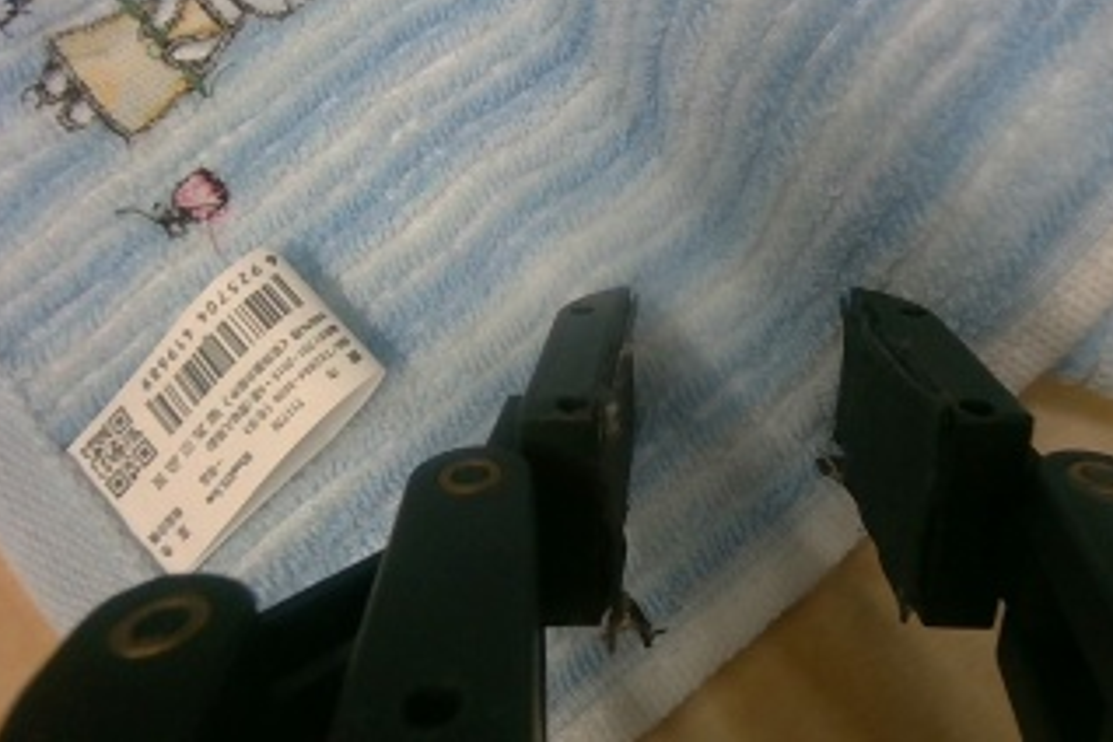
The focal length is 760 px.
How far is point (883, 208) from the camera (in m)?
0.094
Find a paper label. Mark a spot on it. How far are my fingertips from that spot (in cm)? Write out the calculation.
Where the fingertips would meet: at (723, 365), depth ≈ 11.2 cm
Paper label: at (222, 404), depth ≈ 11.3 cm
Ahead = object depth - fingertip depth = 11.3 - 11.2 = 0.1 cm
Right of the fingertips ≈ -7.4 cm
Down from the fingertips ≈ 0.6 cm
Straight-line distance = √(ahead² + right² + down²) = √(0.1² + (-7.4)² + 0.6²) = 7.4 cm
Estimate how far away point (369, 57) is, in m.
0.125
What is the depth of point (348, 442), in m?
0.112
